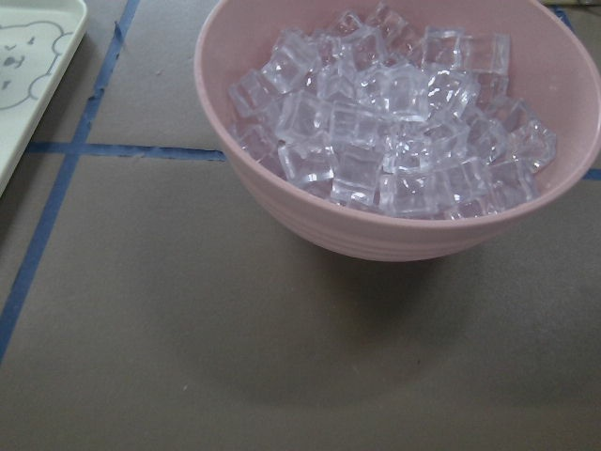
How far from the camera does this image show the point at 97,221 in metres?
0.27

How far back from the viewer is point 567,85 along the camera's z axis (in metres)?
0.23

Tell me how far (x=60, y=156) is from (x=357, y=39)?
0.698ft

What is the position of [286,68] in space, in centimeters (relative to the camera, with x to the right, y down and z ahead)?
(-0.8, -9.3, 25.5)

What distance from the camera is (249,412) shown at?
218mm

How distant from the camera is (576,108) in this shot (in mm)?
225

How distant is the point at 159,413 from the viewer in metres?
0.22

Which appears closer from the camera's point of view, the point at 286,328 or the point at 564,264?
the point at 286,328

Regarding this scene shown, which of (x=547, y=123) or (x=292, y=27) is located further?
(x=292, y=27)

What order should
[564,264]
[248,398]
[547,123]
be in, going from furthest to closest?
[564,264] → [547,123] → [248,398]

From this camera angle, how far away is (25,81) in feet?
1.09

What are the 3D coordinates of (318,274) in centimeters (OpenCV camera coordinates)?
(1.1, 2.8, 26.0)

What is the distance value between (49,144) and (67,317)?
13.3 centimetres

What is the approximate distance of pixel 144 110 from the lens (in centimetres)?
32.5

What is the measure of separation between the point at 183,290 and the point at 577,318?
228 millimetres

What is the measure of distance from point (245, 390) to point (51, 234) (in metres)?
0.15

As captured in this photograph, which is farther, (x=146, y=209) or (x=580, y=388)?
(x=146, y=209)

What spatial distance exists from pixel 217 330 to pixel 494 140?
0.18 metres

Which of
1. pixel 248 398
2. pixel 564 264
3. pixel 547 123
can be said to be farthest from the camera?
pixel 564 264

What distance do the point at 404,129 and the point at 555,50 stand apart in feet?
0.31

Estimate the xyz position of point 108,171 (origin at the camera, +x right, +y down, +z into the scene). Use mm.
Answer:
(-129, -38, 294)

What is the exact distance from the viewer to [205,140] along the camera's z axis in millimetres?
311

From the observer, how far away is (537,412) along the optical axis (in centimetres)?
22.4
